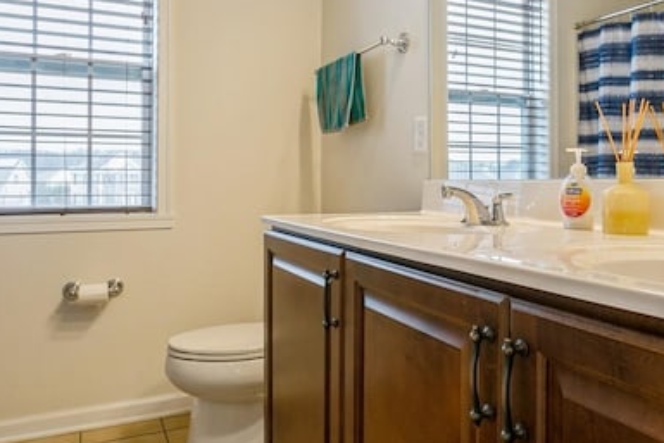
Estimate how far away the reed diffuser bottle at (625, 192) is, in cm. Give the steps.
Edge pixels: (629, 99), (632, 236)
True size ≈ 27.4 cm
Size in pixels = √((632 − 629)² + (236 − 99)²) = 137 px
Focal length ≈ 570 px
Depth = focal length × true size / size in pixels = 570 × 27.4 / 137 = 114.0 cm
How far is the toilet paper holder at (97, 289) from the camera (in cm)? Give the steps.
Edge pixels: (62, 293), (124, 289)
True size ≈ 24.1 cm
Size in pixels = √((124 − 62)² + (293 − 289)²) = 62 px
Depth = focal length × true size / size in pixels = 570 × 24.1 / 62 = 221.6 cm
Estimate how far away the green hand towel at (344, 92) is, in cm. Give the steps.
Edge pixels: (337, 58), (343, 129)
True size ≈ 28.7 cm
Size in pixels = √((343 − 337)² + (129 − 58)²) = 71 px
Depth = focal length × true size / size in pixels = 570 × 28.7 / 71 = 230.4 cm
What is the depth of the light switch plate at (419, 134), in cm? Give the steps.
Edge pixels: (420, 115), (420, 152)
True size ≈ 12.6 cm
Size in pixels = 152 − 115 = 37 px
Depth = focal length × true size / size in pixels = 570 × 12.6 / 37 = 194.1 cm
